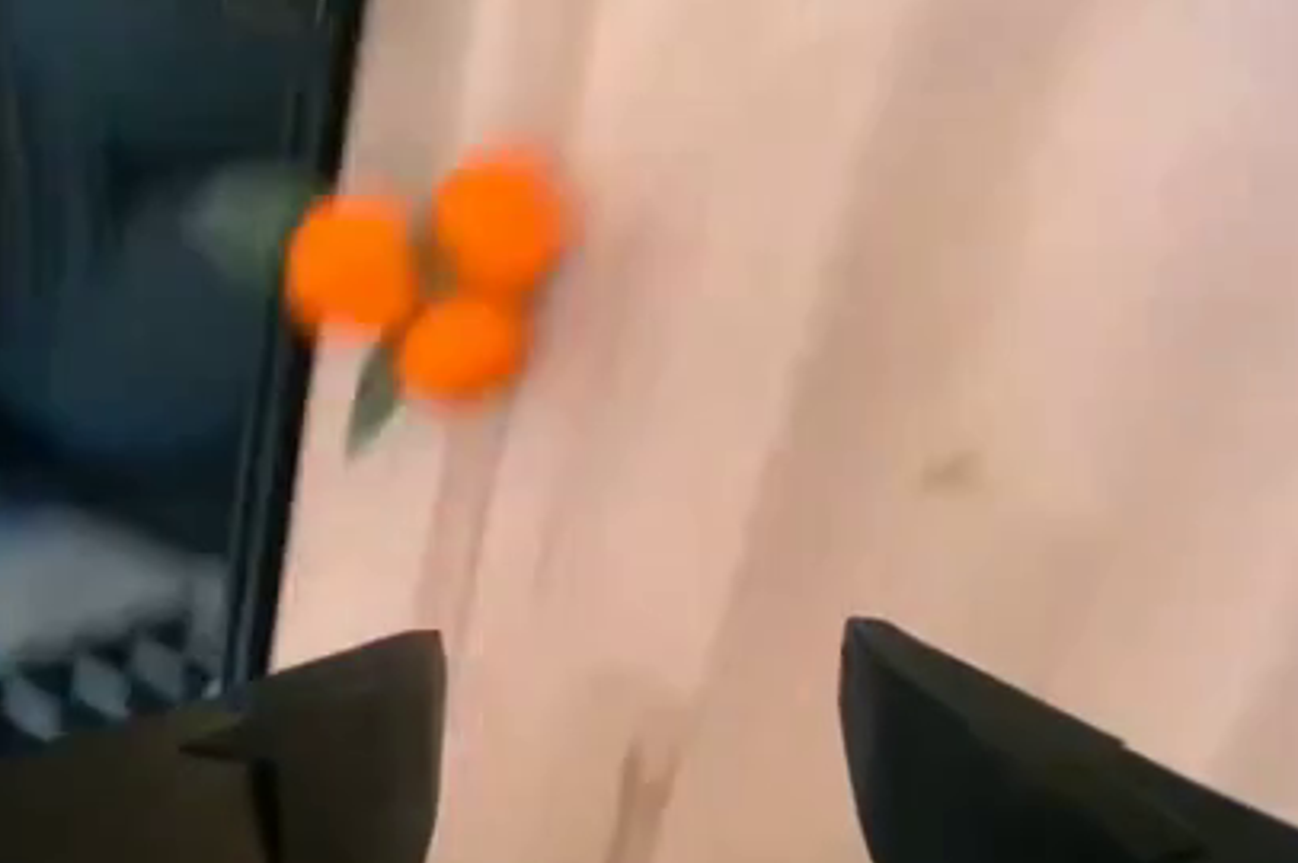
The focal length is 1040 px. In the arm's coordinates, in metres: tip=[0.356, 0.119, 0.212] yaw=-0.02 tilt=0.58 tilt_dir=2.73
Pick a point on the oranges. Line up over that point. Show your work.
Oranges: at (497, 222)
Spot straight below the gripper: (971, 486)
Error right in the picture ≈ -0.146 m
Error up in the picture ≈ 0.080 m
Picture right, in the arm's axes = (cos(yaw), sin(yaw)) = (cos(-0.02), sin(-0.02)) = (1.000, -0.020)
Picture up, in the arm's axes = (-sin(yaw), cos(yaw)) = (0.020, 1.000)
Move = error right × picture right + error up × picture up = -0.146 × (1.000, -0.020) + 0.080 × (0.020, 1.000) = (-0.144, 0.083) m
Goal = tip + move = (0.356, 0.119) + (-0.144, 0.083) = (0.212, 0.202) m
Distance to move = √((-0.144)² + 0.083²) = 0.166 m
Lined up to begin with (within 0.02 m)? 0.166 ≥ 0.02, so no
